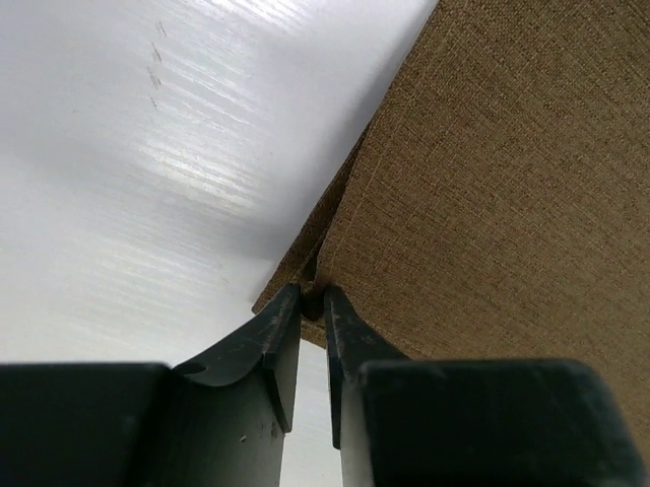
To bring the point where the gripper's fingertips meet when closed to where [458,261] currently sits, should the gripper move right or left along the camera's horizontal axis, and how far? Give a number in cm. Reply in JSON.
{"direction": "right", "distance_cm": 6.2}

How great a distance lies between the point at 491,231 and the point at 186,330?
5.43 inches

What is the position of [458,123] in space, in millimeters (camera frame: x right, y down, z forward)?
(48, -46, 144)

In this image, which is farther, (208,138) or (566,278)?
(566,278)

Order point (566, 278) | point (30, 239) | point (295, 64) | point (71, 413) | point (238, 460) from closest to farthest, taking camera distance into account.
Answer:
1. point (71, 413)
2. point (238, 460)
3. point (295, 64)
4. point (30, 239)
5. point (566, 278)

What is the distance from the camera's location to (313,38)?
130 mm

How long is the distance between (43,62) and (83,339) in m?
0.112

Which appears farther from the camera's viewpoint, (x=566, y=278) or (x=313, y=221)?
(x=566, y=278)

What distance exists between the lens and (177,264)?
16.2cm

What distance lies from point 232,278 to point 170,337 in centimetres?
4.2

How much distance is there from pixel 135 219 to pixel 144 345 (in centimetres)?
6.1

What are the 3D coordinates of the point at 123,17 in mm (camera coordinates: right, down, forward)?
(-65, -74, 125)

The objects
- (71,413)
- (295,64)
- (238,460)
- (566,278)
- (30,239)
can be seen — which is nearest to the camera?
(71,413)

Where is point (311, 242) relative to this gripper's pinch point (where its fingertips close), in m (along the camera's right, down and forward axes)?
(-0.001, -0.019, 0.011)

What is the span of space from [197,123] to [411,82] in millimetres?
76

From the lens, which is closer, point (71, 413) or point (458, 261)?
point (71, 413)

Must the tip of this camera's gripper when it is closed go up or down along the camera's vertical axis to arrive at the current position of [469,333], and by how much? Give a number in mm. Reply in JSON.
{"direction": "down", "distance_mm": 24}

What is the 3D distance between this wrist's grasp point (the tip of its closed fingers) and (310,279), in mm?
18

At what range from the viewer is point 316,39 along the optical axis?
0.130 m

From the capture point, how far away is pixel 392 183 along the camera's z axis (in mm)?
152

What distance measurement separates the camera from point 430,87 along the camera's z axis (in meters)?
0.138

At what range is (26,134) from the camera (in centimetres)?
13.8

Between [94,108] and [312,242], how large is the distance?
9.1 cm

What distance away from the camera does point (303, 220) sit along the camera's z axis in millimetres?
157

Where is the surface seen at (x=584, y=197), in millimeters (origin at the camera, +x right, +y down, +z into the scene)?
(106, -21, 162)

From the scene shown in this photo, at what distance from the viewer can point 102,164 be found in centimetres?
14.4

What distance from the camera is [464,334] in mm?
189
